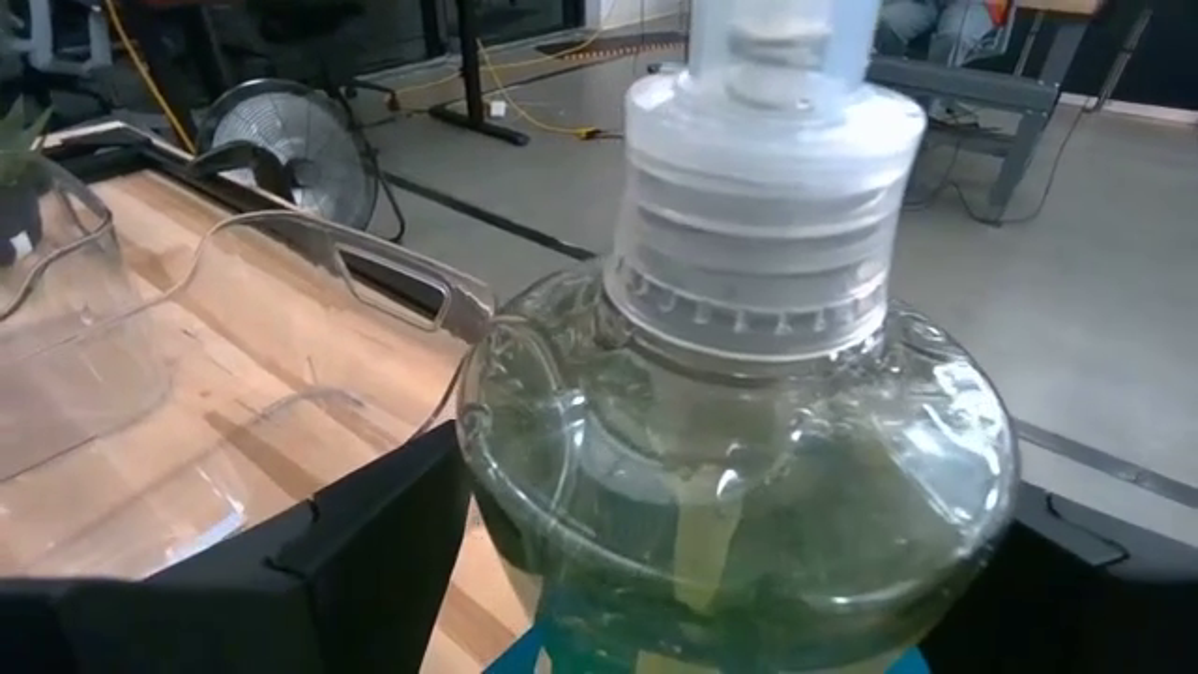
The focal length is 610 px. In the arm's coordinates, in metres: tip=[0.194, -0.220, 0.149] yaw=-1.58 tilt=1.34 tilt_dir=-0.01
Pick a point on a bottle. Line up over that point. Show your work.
Bottle: pixel (738, 446)
Spot straight below the gripper: below the image
Gap right in the image: about 0.004 m
Gap up in the image: about -0.025 m (measured parallel to the ground, though from here the point appears above the landing spot)
Image right, in the arm's axes = (cos(yaw), sin(yaw)) = (cos(-1.58), sin(-1.58)) = (-0.009, -1.000)
Image up, in the arm's axes = (-sin(yaw), cos(yaw)) = (1.000, -0.009)
Move = gap right * image right + gap up * image up = 0.004 * (-0.009, -1.000) + (-0.025) * (1.000, -0.009) = (-0.025, -0.004) m
Goal = tip + move = (0.194, -0.220) + (-0.025, -0.004) = (0.169, -0.224) m
Distance to move = sqrt((-0.025)^2 + (-0.004)^2) = 0.025 m
Already lined up (within 0.02 m)? 0.025 >= 0.02, so no
